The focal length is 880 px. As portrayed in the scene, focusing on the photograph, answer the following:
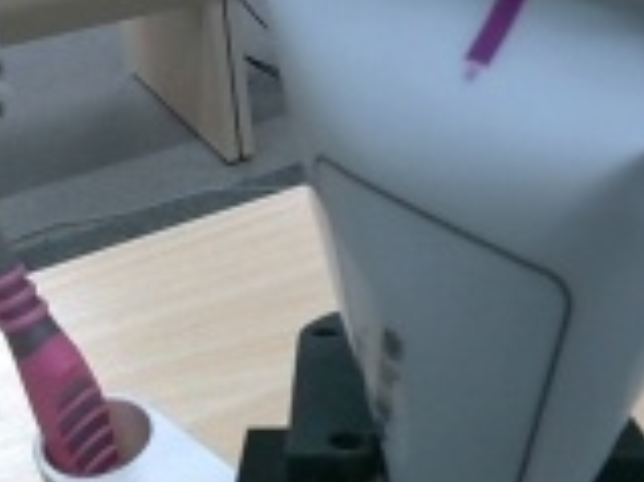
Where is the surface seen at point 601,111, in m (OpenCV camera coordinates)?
(0.016, -0.007, 0.049)

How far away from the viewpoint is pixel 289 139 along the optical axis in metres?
1.800

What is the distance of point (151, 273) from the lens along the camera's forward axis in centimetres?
36.6

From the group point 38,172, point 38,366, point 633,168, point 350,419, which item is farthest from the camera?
point 38,172

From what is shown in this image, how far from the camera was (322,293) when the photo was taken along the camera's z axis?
347mm

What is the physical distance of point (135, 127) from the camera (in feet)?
6.220

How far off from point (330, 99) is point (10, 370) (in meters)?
0.288

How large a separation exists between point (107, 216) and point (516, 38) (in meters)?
1.608

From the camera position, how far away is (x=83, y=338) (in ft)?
1.091

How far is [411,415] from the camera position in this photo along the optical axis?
6.6 centimetres

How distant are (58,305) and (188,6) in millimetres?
1285

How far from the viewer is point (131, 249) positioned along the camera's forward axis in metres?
0.382

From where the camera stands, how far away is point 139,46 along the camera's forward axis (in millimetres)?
1961

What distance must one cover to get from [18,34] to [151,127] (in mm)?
473

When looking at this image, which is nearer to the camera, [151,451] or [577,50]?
[577,50]

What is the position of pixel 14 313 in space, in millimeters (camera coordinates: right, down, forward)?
(-49, 12, 143)

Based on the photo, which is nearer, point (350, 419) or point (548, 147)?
point (548, 147)

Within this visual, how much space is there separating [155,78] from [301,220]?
1629 mm

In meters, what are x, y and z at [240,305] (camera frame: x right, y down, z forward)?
(-0.031, 0.026, 0.343)

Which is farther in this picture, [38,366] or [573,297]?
[38,366]

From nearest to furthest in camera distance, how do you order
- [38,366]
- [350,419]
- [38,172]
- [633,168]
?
[633,168]
[350,419]
[38,366]
[38,172]

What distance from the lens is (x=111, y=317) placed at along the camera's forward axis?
0.341 m
